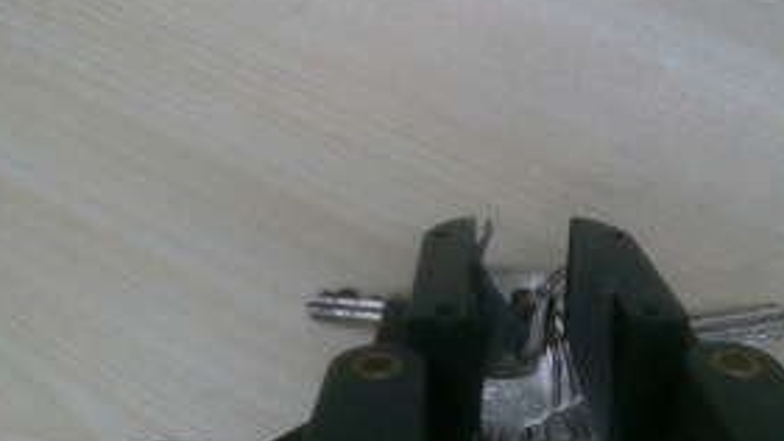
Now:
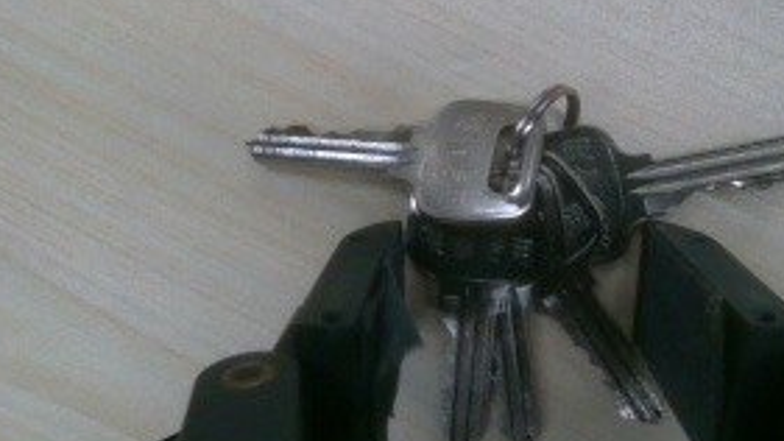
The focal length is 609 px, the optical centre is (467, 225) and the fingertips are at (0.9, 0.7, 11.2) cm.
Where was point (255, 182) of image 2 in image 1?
[311, 335]
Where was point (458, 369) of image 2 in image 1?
out of view
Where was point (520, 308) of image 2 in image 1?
out of view
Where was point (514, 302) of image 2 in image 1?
[530, 437]
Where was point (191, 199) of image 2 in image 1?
[257, 349]
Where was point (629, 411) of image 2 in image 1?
out of view
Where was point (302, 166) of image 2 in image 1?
[351, 324]
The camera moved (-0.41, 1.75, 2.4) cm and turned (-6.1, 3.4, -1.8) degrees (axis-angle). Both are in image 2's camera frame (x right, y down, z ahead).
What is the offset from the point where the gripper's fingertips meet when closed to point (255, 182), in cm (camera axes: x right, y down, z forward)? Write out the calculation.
Same point in image 1: (311, 335)
Lens distortion: small
Without the rotation = (311, 335) rotated by (6.1, -3.4, 1.8) degrees = (272, 265)
Shift in y = 265 - 182 = 83 px
Pixels from centre = 265 - 225 = 40 px
Depth = (focal length * move down - pixels from centre * move ahead) / shift = (609 * 1.75 - 40 * 2.4) / 83 = (1065.75 - 96) / 83 = 969.75 / 83 = 11.7 cm
Right of the camera = (x - centre x) * depth / focal length = (255 - 467) * 11.7 / 609 = -4.1 cm
Down from the camera = (y - centre y) * depth / focal length = (182 - 225) * 11.7 / 609 = -0.8 cm
From the fingertips = (right, down, depth) - fingertips = (-4.1, -0.8, 11.7) - (0.9, 0.7, 11.2) = (-5.0, -1.5, 0.5) cm
Between the fingers? maybe
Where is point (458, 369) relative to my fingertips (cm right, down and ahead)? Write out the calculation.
Same point in image 1: out of view, so can't triangulate
Depth by eye ~ 12.1 cm
Right of the camera = (x - centre x) * depth / focal length = (458 - 467) * 12.1 / 609 = -0.2 cm
Down from the camera = (y - centre y) * depth / focal length = (369 - 225) * 12.1 / 609 = 2.9 cm
From the fingertips = (right, down, depth) - fingertips = (-0.2, 2.9, 12.1) - (0.9, 0.7, 11.2) = (-1.1, 2.2, 0.9) cm
Between the fingers? no
